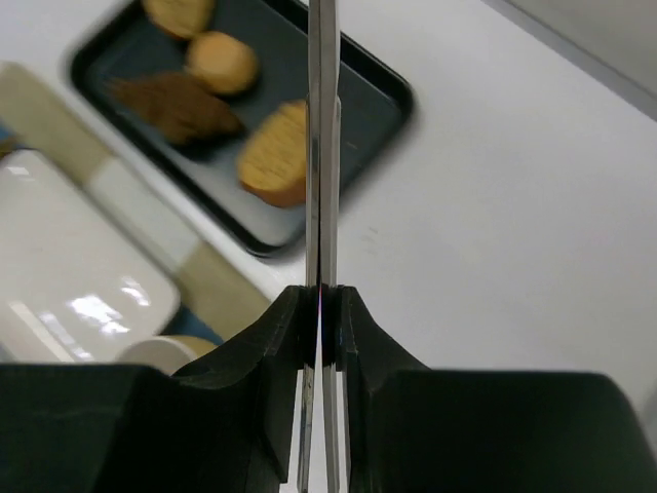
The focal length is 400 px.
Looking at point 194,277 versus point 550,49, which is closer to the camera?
point 194,277

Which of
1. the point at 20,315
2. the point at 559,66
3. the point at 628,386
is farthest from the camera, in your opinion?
the point at 559,66

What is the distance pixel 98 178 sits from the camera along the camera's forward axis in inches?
16.68

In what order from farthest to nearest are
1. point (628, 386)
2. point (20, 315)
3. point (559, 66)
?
point (559, 66) > point (20, 315) > point (628, 386)

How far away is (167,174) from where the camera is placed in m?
0.419

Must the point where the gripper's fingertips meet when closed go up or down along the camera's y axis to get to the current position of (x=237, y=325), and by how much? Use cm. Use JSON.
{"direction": "down", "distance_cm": 5.9}

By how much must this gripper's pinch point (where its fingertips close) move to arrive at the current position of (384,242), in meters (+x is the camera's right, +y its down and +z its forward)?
(0.053, -0.020, 0.256)

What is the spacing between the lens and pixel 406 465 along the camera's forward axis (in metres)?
0.029

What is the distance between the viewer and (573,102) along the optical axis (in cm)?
42.5

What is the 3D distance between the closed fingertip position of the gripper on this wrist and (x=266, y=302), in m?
0.253

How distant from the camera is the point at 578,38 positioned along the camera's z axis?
43.1 centimetres

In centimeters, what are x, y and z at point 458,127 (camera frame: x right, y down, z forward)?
(12.8, -12.2, 42.5)

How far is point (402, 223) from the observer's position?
1.340 ft

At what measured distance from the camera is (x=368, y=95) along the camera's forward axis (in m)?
0.438

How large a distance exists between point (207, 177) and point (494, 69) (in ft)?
1.088

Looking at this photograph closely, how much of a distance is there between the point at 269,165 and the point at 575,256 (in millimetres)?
316

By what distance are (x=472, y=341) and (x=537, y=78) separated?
0.290 metres

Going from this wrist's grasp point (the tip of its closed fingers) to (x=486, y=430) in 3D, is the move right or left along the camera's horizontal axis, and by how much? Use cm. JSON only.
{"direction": "right", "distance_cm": 1.7}

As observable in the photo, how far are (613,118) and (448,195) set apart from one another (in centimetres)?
19.6

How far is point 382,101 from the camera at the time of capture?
1.427ft

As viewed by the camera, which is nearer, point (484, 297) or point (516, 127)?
point (484, 297)

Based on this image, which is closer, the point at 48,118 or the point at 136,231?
the point at 136,231

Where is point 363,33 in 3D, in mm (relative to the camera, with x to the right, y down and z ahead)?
(30, -237, 453)

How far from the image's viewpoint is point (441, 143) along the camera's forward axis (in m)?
0.423

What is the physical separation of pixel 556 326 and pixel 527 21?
1.097 ft

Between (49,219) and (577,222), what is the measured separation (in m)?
0.543

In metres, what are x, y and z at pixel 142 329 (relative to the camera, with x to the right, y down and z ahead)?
(-0.185, 0.081, 0.378)
